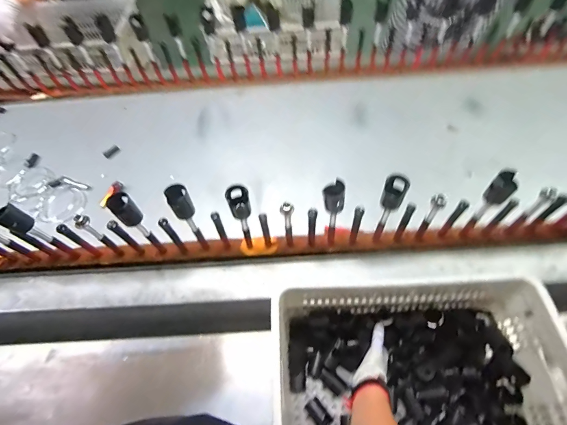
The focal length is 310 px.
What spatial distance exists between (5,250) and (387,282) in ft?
2.977

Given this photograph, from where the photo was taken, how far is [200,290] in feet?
2.478

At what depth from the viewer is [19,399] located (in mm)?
811

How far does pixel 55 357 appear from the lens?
87.0cm

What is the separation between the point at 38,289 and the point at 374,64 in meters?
1.209

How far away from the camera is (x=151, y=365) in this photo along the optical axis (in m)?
0.842

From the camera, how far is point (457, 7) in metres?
1.247

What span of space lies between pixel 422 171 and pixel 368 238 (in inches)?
12.99

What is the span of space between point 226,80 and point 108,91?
1.402 ft

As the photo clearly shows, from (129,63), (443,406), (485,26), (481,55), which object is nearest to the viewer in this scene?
(443,406)

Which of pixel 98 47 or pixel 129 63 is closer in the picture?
pixel 98 47

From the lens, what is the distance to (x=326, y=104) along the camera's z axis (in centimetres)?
101.1

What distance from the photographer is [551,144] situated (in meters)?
0.857

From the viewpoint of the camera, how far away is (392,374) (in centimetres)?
74.7

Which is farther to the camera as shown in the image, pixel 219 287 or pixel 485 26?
pixel 485 26

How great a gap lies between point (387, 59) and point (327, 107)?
1.066 feet

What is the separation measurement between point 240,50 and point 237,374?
1048mm

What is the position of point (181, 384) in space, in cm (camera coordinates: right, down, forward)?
(-26.4, 44.8, 80.9)

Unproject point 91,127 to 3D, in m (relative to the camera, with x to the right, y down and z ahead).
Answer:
(-0.658, -0.291, 1.096)

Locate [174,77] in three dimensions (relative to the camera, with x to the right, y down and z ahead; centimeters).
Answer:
(-39.3, -48.9, 116.0)

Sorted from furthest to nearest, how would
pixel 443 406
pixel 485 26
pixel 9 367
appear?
pixel 485 26 > pixel 9 367 > pixel 443 406

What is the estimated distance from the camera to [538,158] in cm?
84.8

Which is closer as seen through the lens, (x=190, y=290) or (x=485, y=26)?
(x=190, y=290)
